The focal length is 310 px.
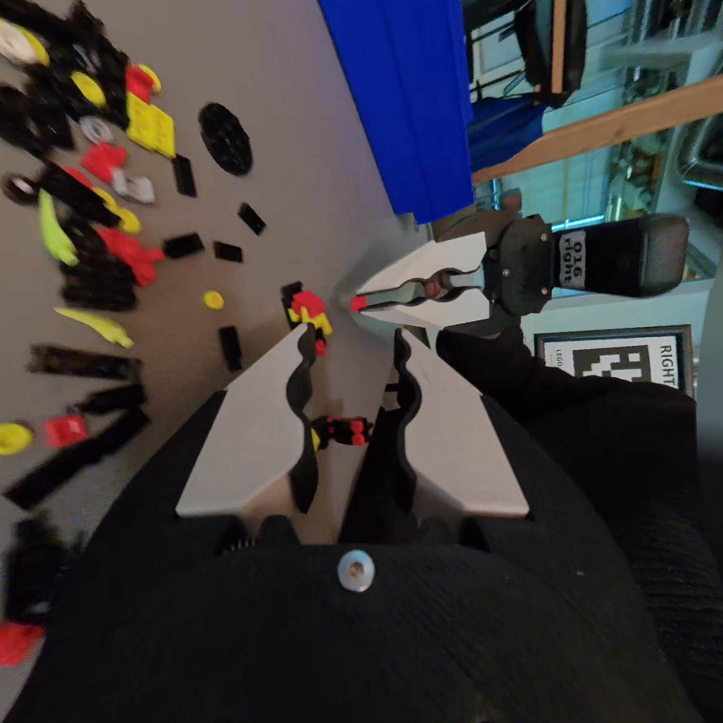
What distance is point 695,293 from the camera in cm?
238.5

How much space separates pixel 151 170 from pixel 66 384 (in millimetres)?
89

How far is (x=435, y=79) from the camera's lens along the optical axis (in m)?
0.284

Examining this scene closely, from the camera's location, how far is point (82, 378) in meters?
0.100

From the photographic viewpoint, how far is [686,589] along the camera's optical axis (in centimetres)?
18.5

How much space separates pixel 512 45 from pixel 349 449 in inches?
278.27

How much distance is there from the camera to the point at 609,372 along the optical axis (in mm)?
765

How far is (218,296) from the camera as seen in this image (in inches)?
5.78

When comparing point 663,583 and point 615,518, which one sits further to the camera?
point 615,518

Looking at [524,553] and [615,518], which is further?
[615,518]

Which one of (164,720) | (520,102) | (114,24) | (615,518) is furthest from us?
(520,102)

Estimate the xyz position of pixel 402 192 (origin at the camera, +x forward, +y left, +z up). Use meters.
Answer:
(0.389, -0.052, 0.213)

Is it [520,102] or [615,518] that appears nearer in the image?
[615,518]

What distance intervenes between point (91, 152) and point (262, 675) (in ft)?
0.487

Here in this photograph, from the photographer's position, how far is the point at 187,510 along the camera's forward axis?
0.063m

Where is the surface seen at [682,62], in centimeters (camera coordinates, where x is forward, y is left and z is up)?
(281.0, -293.4, 272.7)

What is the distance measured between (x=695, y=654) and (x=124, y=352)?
1.027ft

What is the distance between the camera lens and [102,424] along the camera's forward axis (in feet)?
0.342

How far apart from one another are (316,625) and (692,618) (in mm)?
257

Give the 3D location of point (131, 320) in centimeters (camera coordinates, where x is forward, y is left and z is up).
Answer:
(11.4, 8.5, 1.5)

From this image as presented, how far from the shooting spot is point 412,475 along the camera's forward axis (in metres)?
0.071

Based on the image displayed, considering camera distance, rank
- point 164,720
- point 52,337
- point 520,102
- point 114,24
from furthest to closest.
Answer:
point 520,102 > point 114,24 > point 52,337 > point 164,720

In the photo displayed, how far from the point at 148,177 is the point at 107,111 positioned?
21 mm
